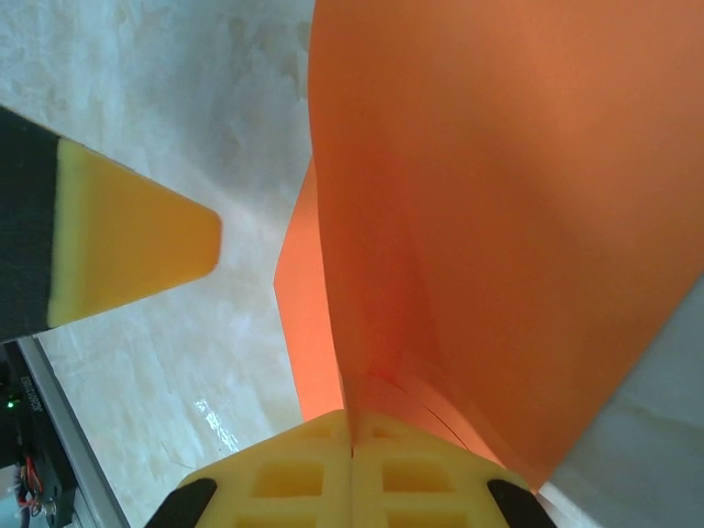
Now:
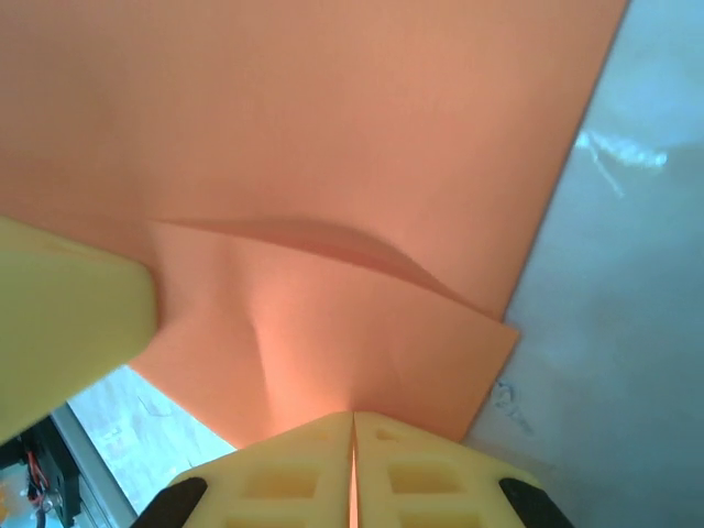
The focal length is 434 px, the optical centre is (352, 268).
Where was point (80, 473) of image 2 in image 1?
[77, 484]
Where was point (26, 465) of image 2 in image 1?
[23, 468]
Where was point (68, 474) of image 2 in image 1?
[66, 485]
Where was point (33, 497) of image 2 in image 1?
[23, 500]
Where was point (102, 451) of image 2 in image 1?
[108, 475]
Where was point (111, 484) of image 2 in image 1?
[110, 505]
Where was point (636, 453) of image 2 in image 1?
out of view
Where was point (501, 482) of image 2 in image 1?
on the gripper
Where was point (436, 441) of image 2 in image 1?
on the gripper
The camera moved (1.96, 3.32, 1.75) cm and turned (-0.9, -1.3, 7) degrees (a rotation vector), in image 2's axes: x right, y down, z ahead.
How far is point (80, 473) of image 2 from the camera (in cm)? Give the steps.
In image 1: (77, 484)
Lens distortion: small
Corrected for the turn = (77, 484) rotated by (0.9, 1.3, -7) degrees = (120, 503)
Shift in x = 120 − 80 = 40 px
Pixels from centre = 120 − 352 = -232 px
Depth = (focal length × move right − pixels from centre × move ahead) ÷ shift = (434 × 1.96 − (-232) × 1.75) ÷ 40 = (850.64 − (-406)) ÷ 40 = 1256.64 ÷ 40 = 31.4 cm
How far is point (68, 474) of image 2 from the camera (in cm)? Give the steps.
In image 1: (66, 485)
Lens distortion: small
Corrected for the turn = (66, 485) rotated by (0.9, 1.3, -7) degrees = (110, 505)
Shift in x = 110 − 68 = 42 px
Pixels from centre = 110 − 352 = -242 px
Depth = (focal length × move right − pixels from centre × move ahead) ÷ shift = (434 × 1.96 − (-242) × 1.75) ÷ 42 = (850.64 − (-423.5)) ÷ 42 = 1274.14 ÷ 42 = 30.3 cm
